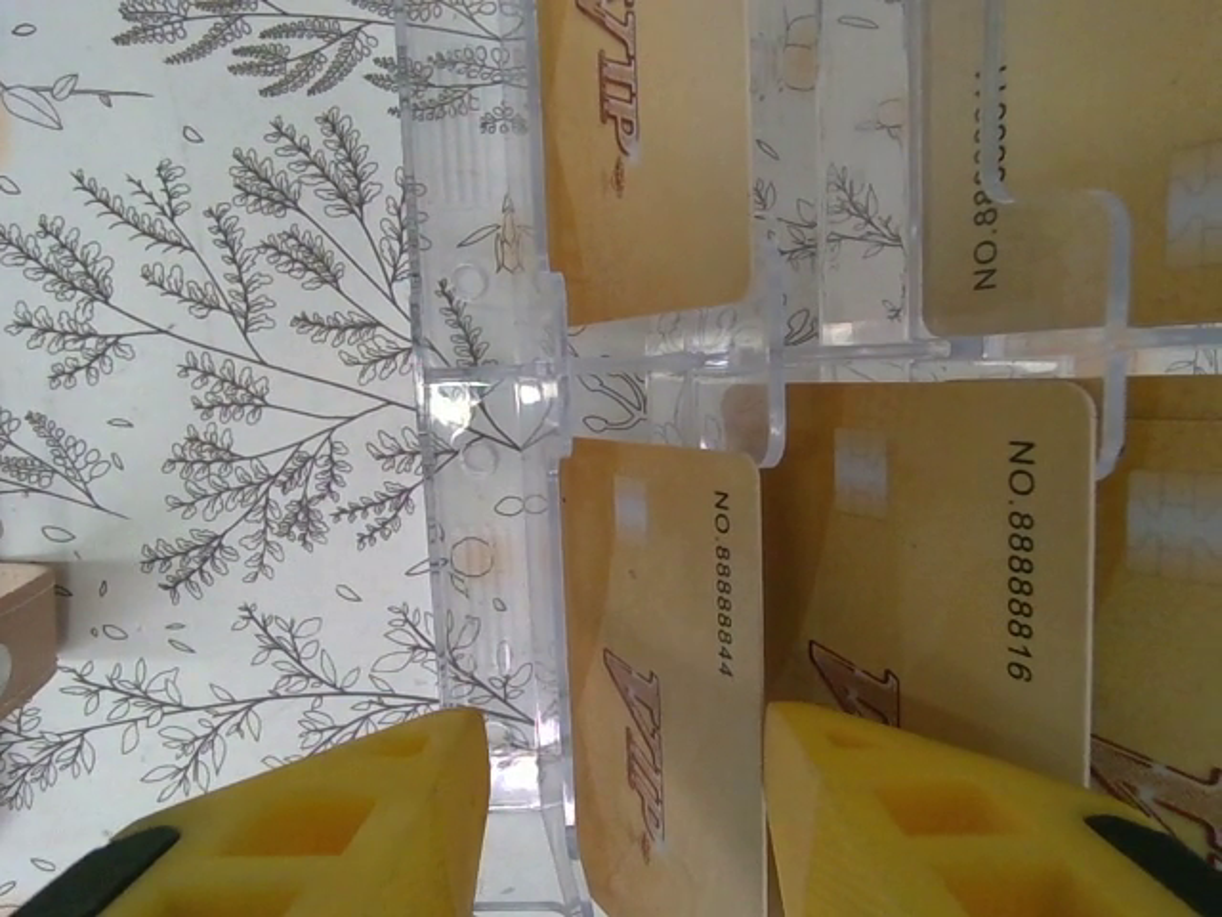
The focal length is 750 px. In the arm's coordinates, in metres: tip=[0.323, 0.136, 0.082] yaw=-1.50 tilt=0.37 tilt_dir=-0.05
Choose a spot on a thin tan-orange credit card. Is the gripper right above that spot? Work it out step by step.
Thin tan-orange credit card: pixel (930, 507)
Going straight down, the gripper lands at: (616, 677)
Error right in the picture ≈ 0.034 m
Error up in the picture ≈ 0.031 m
Picture right, in the arm's axes = (cos(yaw), sin(yaw)) = (cos(-1.50), sin(-1.50)) = (0.071, -0.997)
Picture up, in the arm's axes = (-sin(yaw), cos(yaw)) = (0.997, 0.071)
Move = error right × picture right + error up × picture up = 0.034 × (0.071, -0.997) + 0.031 × (0.997, 0.071) = (0.033, -0.032) m
Goal = tip + move = (0.323, 0.136) + (0.033, -0.032) = (0.356, 0.104) m
Distance to move = √(0.033² + (-0.032)²) = 0.046 m
Lined up (within 0.02 m)? 0.046 ≥ 0.02, so no
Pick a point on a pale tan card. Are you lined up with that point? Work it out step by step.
Pale tan card: pixel (659, 516)
Going straight down, the gripper lands at: (616, 677)
Error right in the picture ≈ 0.006 m
Error up in the picture ≈ 0.027 m
Picture right, in the arm's axes = (cos(yaw), sin(yaw)) = (cos(-1.50), sin(-1.50)) = (0.071, -0.997)
Picture up, in the arm's axes = (-sin(yaw), cos(yaw)) = (0.997, 0.071)
Move = error right × picture right + error up × picture up = 0.006 × (0.071, -0.997) + 0.027 × (0.997, 0.071) = (0.027, -0.004) m
Goal = tip + move = (0.323, 0.136) + (0.027, -0.004) = (0.350, 0.132) m
Distance to move = √(0.027² + (-0.004)²) = 0.027 m
Lined up (within 0.02 m)? 0.027 ≥ 0.02, so no
